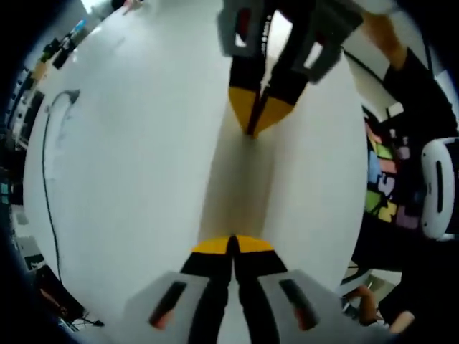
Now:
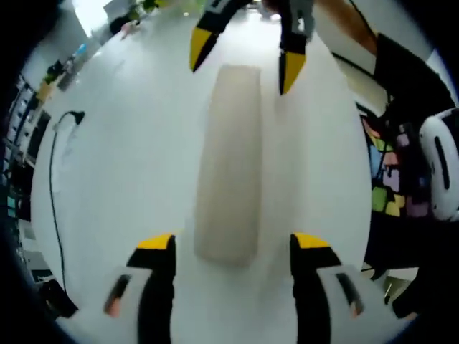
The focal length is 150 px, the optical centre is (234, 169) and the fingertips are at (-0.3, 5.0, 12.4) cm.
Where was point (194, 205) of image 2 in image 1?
[202, 204]
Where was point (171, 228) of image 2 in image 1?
[176, 226]
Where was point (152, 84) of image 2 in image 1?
[155, 64]
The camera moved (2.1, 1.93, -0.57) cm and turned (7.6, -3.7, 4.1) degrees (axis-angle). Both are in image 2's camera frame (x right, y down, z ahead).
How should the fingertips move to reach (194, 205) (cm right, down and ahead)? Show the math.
In image 1: (202, 204)
Lens distortion: small
With the camera's turn undone = (202, 204) rotated by (-7.6, 3.7, -4.1) degrees = (214, 227)
Parallax in y = 227 − 205 = 22 px
Pixels from centre = 227 − 169 = 58 px
Depth = (focal length × move down − pixels from centre × move ahead) / parallax = (150 × 1.93 − 58 × (-0.57)) / 22 = (289.5 − (-33.06)) / 22 = 322.56 / 22 = 14.7 cm
Right of the camera ≈ -4.0 cm
Down from the camera ≈ 3.7 cm
Offset = (right, down, depth) − fingertips = (-4.0, 3.7, 14.7) − (-0.3, 5.0, 12.4) = (-3.7, -1.3, 2.3) cm
Between the fingers? no
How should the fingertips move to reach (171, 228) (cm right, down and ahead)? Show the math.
In image 1: (176, 226)
Lens distortion: noticeable, but triangulation still works here
With the camera's turn undone = (176, 226) rotated by (-7.6, 3.7, -4.1) degrees = (189, 252)
Parallax in y = 252 − 228 = 24 px
Pixels from centre = 252 − 169 = 83 px
Depth = (focal length × move down − pixels from centre × move ahead) / parallax = (150 × 1.93 − 83 × (-0.57)) / 24 = (289.5 − (-47.31)) / 24 = 336.81 / 24 = 14.0 cm
Right of the camera ≈ -6.6 cm
Down from the camera ≈ 6.2 cm
Offset = (right, down, depth) − fingertips = (-6.6, 6.2, 14.0) − (-0.3, 5.0, 12.4) = (-6.3, 1.2, 1.6) cm
Between the fingers? no
